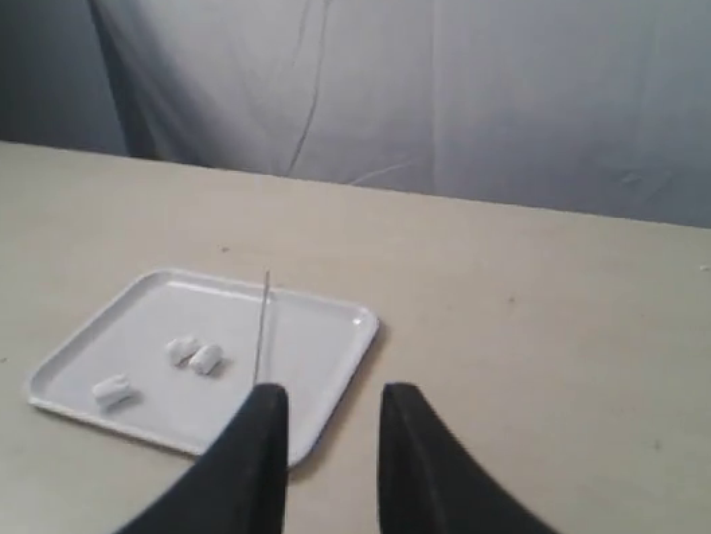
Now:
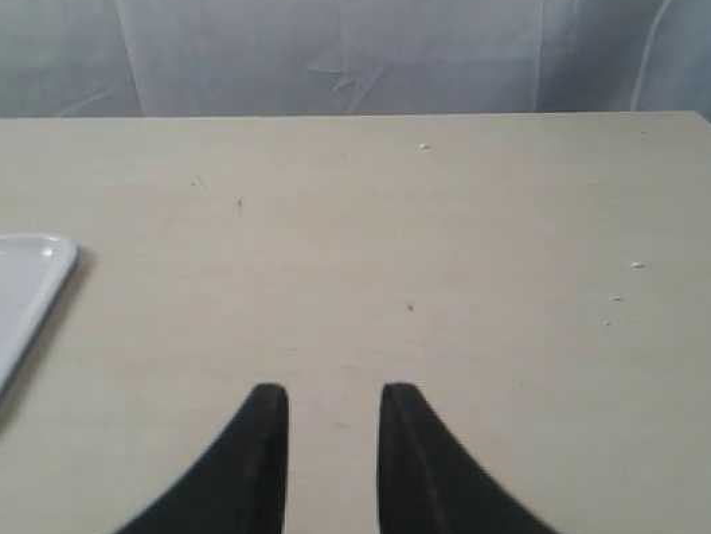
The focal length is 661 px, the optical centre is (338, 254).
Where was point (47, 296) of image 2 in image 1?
[355, 360]
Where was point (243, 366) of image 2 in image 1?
[498, 461]
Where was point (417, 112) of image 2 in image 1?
[706, 216]
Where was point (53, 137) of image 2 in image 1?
[366, 209]
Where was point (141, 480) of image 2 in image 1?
out of view
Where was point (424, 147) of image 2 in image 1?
[703, 269]
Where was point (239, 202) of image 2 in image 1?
[512, 299]
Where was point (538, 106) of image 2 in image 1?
out of view
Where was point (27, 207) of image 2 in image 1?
[344, 274]
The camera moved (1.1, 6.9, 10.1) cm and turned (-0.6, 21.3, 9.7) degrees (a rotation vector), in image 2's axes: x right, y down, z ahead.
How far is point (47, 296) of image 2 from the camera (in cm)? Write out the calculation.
Same point in image 1: (355, 360)
Lens distortion: small
With the camera's turn undone = (355, 360) rotated by (0.6, -21.3, -9.7) degrees = (120, 376)
Parallax in y = 376 - 296 = 80 px
Pixels from centre = 376 - 254 = 122 px
Depth = (focal length · move down - pixels from centre · move ahead) / parallax = (661 · 6.9 - 122 · 10.1) / 80 = (4560.9 - 1232.2) / 80 = 3328.7 / 80 = 41.6 cm
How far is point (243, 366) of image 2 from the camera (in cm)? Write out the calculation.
Same point in image 1: (498, 461)
Lens distortion: small
With the camera's turn undone = (498, 461) rotated by (0.6, -21.3, -9.7) degrees = (281, 439)
Parallax in y = 439 - 366 = 73 px
Pixels from centre = 439 - 254 = 185 px
Depth = (focal length · move down - pixels from centre · move ahead) / parallax = (661 · 6.9 - 185 · 10.1) / 73 = (4560.9 - 1868.5) / 73 = 2692.4 / 73 = 36.9 cm
